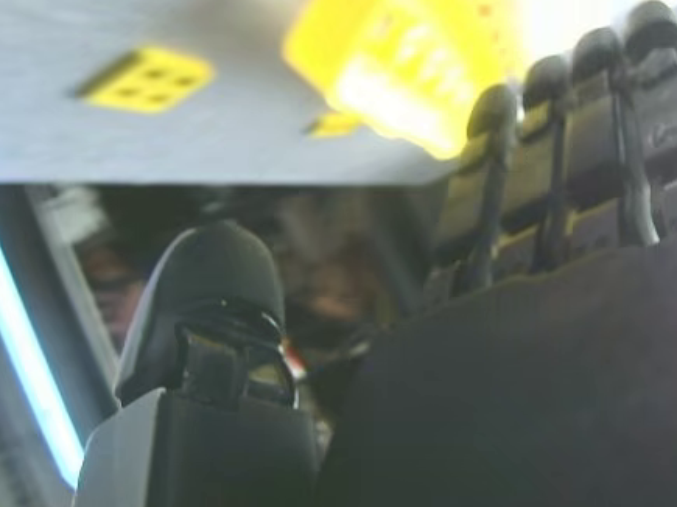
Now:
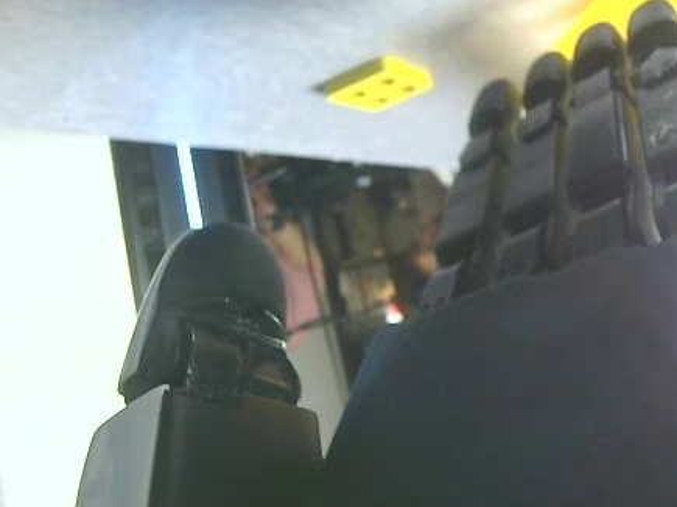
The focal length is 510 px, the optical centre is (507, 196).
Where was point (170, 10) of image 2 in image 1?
out of view
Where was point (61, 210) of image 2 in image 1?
out of view
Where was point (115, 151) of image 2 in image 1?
out of view
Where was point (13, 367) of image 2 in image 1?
out of view
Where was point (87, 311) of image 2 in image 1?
out of view
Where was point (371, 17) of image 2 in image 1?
out of view
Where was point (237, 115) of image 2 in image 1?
out of view
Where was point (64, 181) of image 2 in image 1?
out of view
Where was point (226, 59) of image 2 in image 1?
out of view
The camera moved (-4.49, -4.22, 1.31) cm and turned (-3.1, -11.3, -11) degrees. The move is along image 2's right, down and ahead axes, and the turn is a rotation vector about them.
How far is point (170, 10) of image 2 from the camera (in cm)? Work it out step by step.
Same point in image 1: out of view, so can't triangulate
Depth by eye ≈ 16.9 cm
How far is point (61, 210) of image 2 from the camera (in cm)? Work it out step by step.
Same point in image 1: out of view, so can't triangulate
Depth by eye ≈ 36.7 cm
